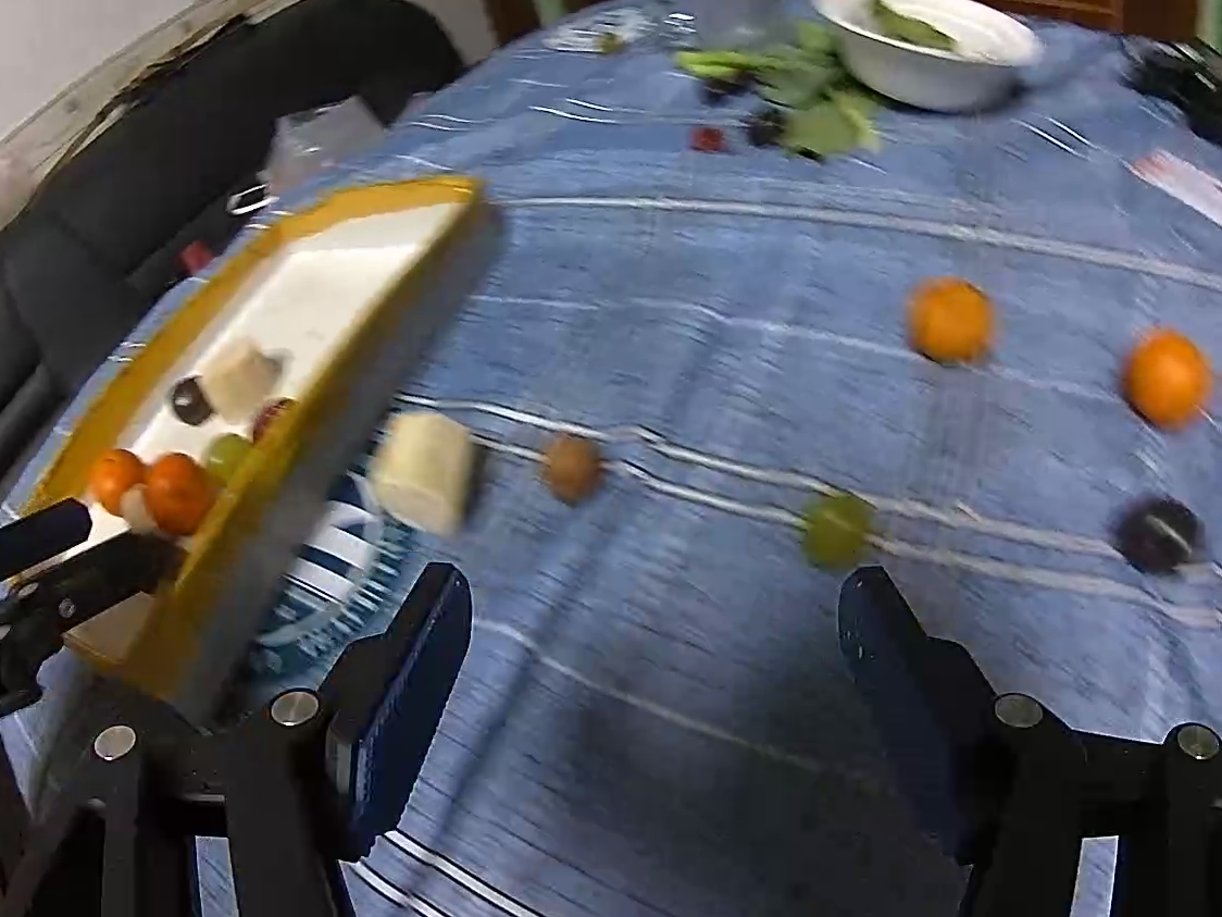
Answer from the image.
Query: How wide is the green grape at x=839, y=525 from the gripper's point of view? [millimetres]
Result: About 19 mm.
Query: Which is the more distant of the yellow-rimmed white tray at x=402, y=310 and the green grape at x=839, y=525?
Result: The yellow-rimmed white tray.
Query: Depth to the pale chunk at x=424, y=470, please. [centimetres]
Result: About 21.6 cm.
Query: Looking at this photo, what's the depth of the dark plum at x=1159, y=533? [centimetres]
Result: About 15.1 cm.
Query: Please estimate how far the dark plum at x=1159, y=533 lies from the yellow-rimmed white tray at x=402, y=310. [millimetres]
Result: About 297 mm.
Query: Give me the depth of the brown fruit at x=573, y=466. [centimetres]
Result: About 21.8 cm.
